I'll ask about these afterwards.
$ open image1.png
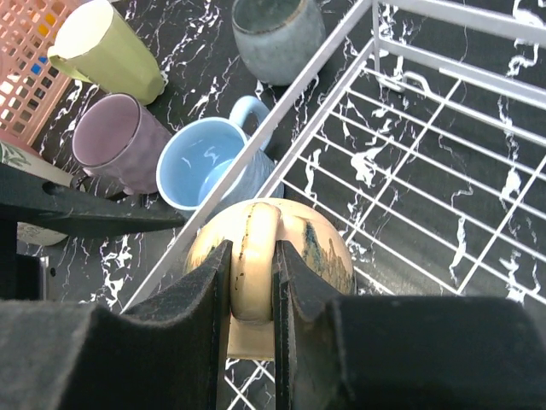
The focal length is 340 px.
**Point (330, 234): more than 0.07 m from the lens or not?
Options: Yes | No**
Yes

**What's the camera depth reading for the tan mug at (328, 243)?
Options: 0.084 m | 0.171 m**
0.171 m

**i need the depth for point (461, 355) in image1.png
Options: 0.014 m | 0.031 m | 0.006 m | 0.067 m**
0.031 m

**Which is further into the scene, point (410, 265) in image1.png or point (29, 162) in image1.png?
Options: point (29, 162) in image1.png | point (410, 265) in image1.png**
point (29, 162) in image1.png

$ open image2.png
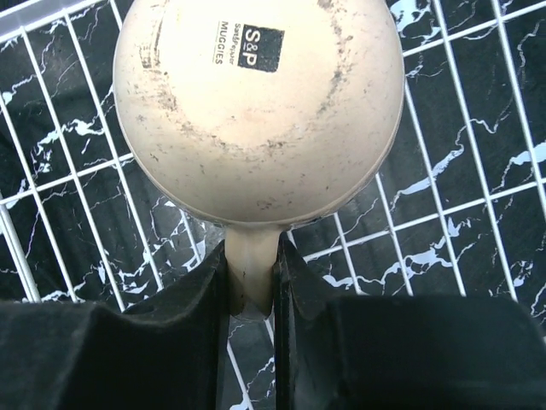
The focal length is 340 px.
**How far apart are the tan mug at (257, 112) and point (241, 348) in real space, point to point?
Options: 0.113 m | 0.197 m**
0.197 m

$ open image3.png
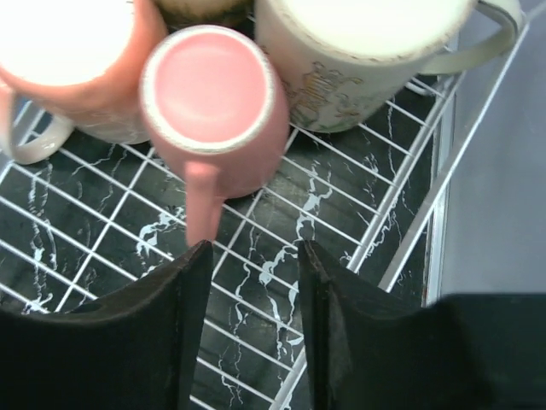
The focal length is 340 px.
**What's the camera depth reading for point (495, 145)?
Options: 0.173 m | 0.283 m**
0.283 m

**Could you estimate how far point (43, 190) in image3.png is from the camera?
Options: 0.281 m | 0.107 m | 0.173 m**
0.281 m

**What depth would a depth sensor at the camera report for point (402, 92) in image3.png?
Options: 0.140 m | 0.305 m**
0.305 m

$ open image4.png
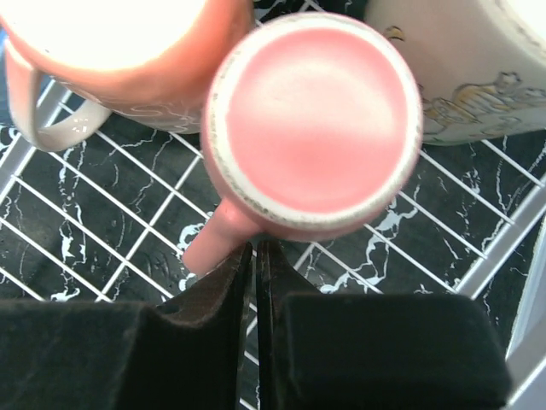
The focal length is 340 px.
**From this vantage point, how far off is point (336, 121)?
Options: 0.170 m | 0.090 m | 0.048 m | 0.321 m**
0.090 m

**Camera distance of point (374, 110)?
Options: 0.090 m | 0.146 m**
0.090 m

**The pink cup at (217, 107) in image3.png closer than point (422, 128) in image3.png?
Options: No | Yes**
Yes

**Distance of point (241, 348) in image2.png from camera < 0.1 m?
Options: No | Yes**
No

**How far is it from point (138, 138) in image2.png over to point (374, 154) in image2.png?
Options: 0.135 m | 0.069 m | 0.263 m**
0.069 m

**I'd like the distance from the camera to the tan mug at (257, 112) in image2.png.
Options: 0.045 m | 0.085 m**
0.085 m

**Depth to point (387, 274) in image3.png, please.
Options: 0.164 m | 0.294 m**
0.294 m

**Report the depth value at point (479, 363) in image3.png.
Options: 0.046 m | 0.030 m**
0.030 m

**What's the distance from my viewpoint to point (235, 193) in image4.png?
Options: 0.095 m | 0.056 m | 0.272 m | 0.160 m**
0.095 m

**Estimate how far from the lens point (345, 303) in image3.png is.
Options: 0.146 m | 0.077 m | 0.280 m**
0.077 m

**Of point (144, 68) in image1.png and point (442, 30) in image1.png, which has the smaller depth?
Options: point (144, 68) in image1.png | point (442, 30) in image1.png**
point (442, 30) in image1.png

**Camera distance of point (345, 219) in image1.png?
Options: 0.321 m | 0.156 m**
0.321 m

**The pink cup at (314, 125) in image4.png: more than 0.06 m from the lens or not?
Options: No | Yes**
Yes

